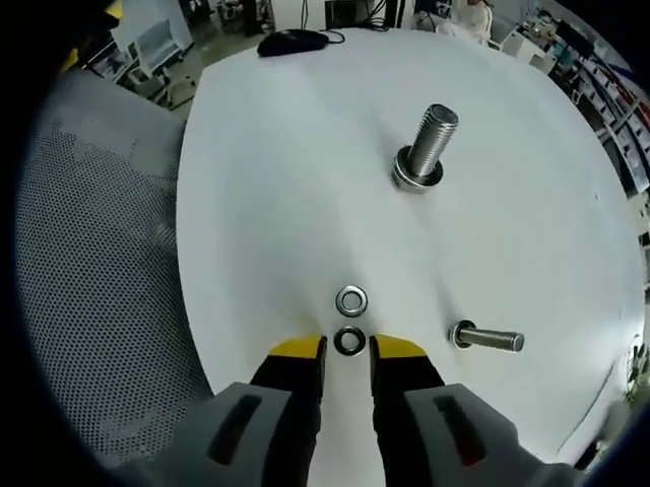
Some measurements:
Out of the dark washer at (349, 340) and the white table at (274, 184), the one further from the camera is the white table.
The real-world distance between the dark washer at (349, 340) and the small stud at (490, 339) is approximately eight centimetres.
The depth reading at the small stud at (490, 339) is eight centimetres.
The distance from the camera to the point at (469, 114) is eighteen centimetres.
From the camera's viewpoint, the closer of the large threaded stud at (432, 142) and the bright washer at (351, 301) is the large threaded stud.
